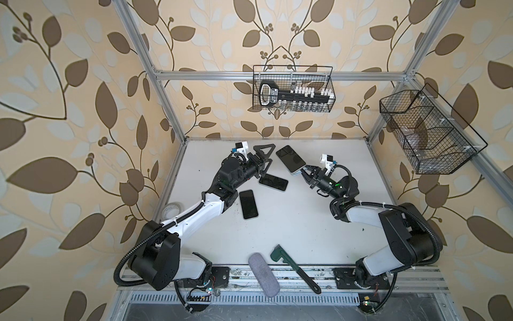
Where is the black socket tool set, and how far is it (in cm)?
(296, 98), 85.0 cm
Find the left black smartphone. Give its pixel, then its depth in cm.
(249, 206), 93.1 cm
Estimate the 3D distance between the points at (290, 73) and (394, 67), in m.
0.48
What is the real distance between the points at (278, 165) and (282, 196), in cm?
25.5
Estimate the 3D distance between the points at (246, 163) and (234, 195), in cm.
12.5
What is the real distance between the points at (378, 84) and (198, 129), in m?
1.02
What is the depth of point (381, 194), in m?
0.98
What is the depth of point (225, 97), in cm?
103.9
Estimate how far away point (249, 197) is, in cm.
97.7
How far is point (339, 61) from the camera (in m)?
0.89
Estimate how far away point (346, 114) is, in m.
1.12
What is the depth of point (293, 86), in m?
0.81
